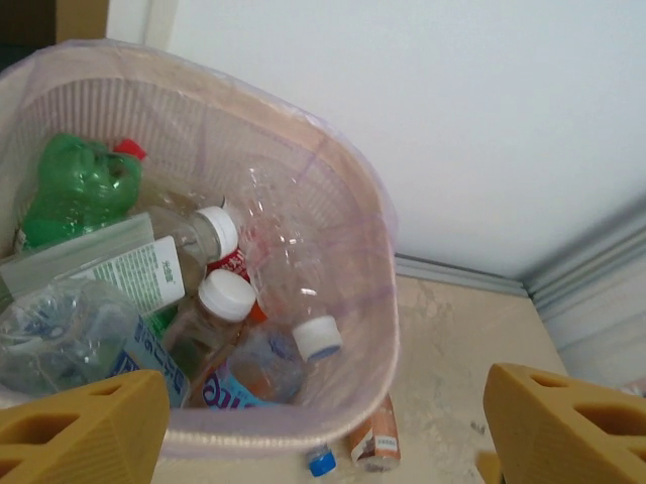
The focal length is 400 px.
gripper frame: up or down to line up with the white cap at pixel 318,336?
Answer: down
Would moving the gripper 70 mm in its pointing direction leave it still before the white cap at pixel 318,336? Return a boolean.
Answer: true
